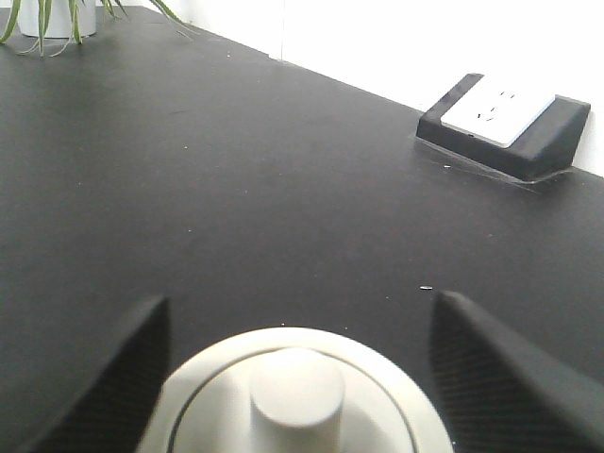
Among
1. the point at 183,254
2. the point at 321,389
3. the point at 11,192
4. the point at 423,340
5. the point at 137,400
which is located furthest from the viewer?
the point at 11,192

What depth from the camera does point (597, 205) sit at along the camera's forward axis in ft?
1.398

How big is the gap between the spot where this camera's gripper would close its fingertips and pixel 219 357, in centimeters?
3.6

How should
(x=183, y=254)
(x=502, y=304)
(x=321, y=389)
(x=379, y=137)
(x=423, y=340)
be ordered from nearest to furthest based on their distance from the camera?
1. (x=321, y=389)
2. (x=423, y=340)
3. (x=502, y=304)
4. (x=183, y=254)
5. (x=379, y=137)

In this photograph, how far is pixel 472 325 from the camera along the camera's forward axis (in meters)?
0.097

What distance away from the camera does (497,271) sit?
329mm

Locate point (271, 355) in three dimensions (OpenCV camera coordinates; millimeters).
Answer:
(-8, 36, 117)

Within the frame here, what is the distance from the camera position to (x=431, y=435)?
0.415 feet

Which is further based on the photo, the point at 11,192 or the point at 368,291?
the point at 11,192

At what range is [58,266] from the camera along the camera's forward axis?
30.2cm

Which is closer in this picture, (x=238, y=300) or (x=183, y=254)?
(x=238, y=300)

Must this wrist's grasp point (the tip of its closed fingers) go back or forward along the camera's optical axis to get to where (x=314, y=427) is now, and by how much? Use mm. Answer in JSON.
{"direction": "back", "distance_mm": 20}

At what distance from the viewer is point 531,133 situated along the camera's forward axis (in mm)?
471

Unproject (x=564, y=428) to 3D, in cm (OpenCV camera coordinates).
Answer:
(4.6, 3.8, 8.2)

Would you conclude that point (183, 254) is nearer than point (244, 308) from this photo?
No

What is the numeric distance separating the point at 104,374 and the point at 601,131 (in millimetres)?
533

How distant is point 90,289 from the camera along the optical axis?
11.23 inches

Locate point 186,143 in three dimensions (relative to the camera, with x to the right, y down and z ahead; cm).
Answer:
(-12.4, -7.4, 49.9)

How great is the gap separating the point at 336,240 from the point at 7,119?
1.376 ft

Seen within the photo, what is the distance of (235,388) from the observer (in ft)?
0.342

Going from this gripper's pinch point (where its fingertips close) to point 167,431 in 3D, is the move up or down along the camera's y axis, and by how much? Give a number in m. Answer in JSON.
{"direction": "down", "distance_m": 0.025}

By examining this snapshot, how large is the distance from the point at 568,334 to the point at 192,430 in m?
0.244

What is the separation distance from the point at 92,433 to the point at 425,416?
0.096 m

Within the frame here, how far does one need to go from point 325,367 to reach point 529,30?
0.521 meters

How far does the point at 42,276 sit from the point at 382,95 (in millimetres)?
550

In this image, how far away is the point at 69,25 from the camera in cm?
89.7

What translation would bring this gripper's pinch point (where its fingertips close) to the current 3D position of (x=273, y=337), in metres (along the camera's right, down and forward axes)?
(-0.009, 0.008, 0.022)
